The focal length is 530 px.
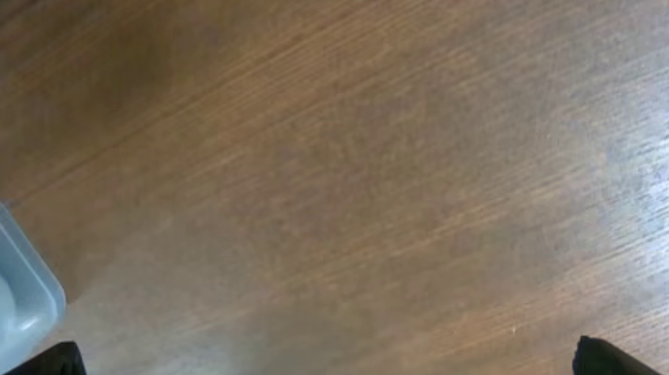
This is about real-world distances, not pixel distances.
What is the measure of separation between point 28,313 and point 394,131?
0.21 m

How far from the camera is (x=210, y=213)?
263 mm

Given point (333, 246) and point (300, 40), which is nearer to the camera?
point (300, 40)

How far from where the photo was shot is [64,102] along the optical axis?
0.25m

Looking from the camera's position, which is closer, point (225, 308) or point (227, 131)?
point (227, 131)

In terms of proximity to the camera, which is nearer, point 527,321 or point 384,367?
point 527,321

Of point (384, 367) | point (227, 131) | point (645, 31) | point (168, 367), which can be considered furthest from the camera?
point (168, 367)

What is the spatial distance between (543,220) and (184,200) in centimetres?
16.9

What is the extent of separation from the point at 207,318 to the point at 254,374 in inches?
1.61

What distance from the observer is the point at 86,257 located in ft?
0.93

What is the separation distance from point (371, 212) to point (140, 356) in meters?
0.16

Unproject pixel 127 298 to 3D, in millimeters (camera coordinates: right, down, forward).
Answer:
(-113, 61, 287)

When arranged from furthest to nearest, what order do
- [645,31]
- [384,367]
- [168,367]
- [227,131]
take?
[168,367] > [384,367] > [227,131] > [645,31]

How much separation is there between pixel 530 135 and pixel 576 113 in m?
0.02

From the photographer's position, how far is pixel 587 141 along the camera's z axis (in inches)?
8.89

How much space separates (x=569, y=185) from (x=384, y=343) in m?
0.12

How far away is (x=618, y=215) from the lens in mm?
234

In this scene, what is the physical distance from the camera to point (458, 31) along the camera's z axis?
0.22 meters

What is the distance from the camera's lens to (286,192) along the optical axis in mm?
253

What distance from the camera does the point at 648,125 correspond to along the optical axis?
220mm

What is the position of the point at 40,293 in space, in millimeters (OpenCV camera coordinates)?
(-161, 58, 285)

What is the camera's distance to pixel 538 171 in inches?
9.17

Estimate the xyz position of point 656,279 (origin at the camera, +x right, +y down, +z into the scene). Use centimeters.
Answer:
(14.4, 4.1, 24.1)
